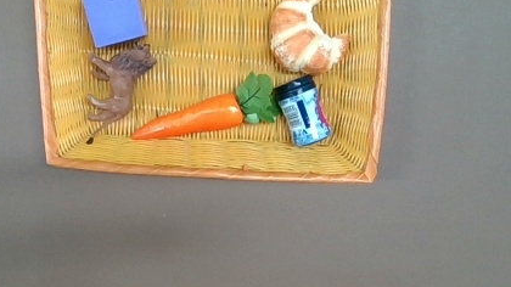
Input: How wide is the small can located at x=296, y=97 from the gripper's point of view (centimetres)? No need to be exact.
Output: Around 4 centimetres
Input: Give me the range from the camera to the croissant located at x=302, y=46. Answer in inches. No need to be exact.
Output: Around 21 inches
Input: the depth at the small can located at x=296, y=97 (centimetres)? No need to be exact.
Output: Around 55 centimetres
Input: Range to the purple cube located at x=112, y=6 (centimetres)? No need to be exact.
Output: Around 53 centimetres
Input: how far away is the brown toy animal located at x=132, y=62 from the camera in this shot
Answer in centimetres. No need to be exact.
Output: Around 57 centimetres
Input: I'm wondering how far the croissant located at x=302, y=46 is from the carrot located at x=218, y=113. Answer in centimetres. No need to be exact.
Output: Around 12 centimetres
